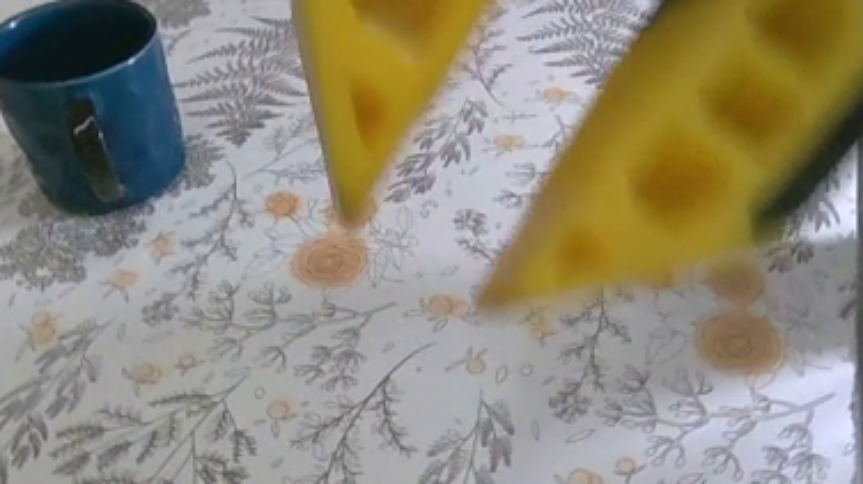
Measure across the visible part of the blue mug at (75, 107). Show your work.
Actual size ≈ 8.2 cm
Edges: (8, 125), (170, 84)
Size in pixels = √((170 − 8)² + (125 − 84)²) = 167 px
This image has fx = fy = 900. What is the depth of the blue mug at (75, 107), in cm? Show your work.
Depth = focal length × actual size ÷ size in pixels = 900 × 8.2 ÷ 167 = 44.2 cm
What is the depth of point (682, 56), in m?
0.107
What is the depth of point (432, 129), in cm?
53.5
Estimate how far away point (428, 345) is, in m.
0.414
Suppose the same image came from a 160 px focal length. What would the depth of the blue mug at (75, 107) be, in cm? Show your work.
Depth = focal length × actual size ÷ size in pixels = 160 × 8.2 ÷ 167 = 7.9 cm
